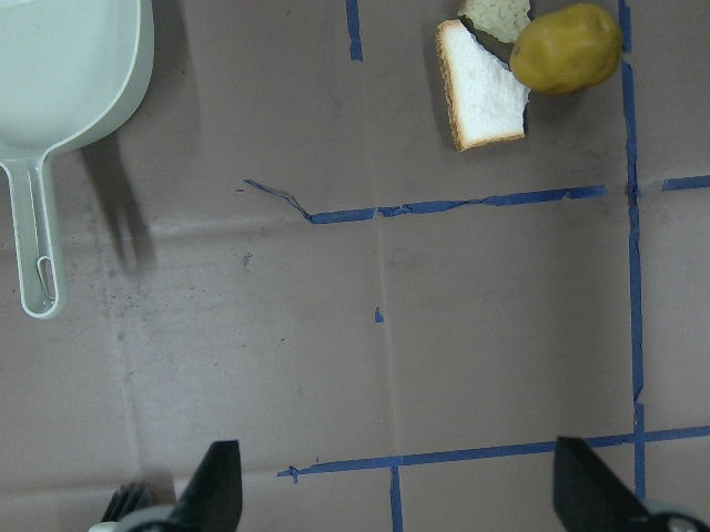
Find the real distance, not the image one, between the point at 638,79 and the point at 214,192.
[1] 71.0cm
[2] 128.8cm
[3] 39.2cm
3

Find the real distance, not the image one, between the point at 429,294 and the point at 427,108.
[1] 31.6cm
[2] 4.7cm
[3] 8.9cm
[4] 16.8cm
4

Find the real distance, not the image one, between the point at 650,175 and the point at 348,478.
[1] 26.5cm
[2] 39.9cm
2

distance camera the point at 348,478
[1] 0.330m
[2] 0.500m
2

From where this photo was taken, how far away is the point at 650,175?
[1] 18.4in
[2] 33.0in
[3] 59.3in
1

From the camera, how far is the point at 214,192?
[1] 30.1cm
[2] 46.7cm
2

